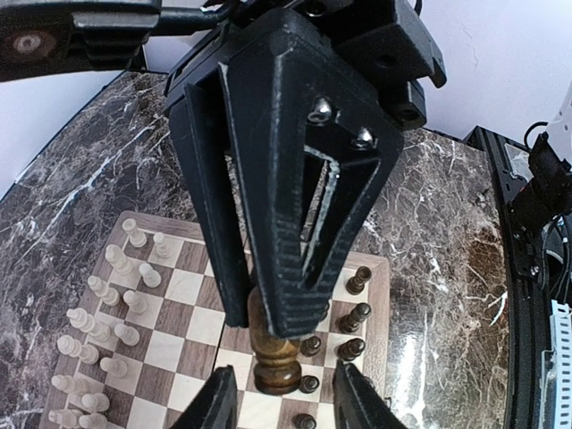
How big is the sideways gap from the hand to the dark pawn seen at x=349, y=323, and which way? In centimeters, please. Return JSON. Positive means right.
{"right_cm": 5.4}
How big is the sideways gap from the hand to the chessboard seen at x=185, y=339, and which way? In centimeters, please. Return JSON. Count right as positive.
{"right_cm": -8.1}
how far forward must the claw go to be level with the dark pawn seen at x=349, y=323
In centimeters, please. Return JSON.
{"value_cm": 11.7}
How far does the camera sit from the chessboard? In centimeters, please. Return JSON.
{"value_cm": 23.6}
